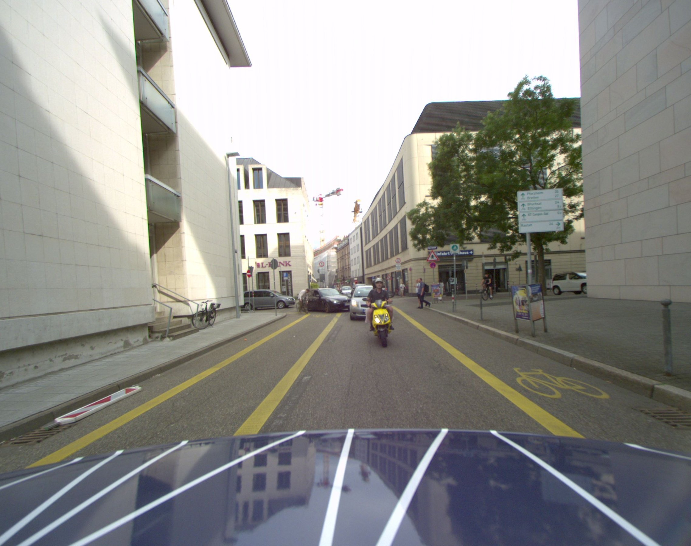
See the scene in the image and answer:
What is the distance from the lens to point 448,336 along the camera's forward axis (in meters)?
8.41

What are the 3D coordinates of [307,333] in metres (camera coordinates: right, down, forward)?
(-1.41, 2.25, 10.15)

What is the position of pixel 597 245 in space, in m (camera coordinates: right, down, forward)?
(11.60, -1.25, 12.60)

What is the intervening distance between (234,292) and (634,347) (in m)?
15.0

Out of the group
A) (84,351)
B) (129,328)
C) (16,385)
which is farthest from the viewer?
(129,328)

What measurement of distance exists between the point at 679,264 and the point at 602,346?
7.40 metres

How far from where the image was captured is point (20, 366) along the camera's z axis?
4.99 m

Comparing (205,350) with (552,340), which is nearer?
(552,340)

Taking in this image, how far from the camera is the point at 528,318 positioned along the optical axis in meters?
6.53

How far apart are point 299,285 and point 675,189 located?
26537 millimetres

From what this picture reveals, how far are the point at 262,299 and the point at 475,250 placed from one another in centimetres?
2306

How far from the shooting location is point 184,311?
10248 millimetres

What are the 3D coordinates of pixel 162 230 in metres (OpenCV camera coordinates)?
(-6.68, -1.50, 10.36)

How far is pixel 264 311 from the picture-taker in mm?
21879

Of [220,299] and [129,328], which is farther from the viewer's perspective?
[220,299]

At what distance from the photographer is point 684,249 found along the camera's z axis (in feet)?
30.1

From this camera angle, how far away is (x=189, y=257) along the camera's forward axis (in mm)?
10699

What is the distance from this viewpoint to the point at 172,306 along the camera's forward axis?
1025cm

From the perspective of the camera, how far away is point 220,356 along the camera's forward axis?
7544 mm

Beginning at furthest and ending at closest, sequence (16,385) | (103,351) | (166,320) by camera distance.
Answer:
1. (166,320)
2. (103,351)
3. (16,385)

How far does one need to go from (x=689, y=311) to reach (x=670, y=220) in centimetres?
335

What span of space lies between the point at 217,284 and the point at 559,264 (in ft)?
114

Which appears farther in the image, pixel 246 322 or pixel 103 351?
pixel 246 322
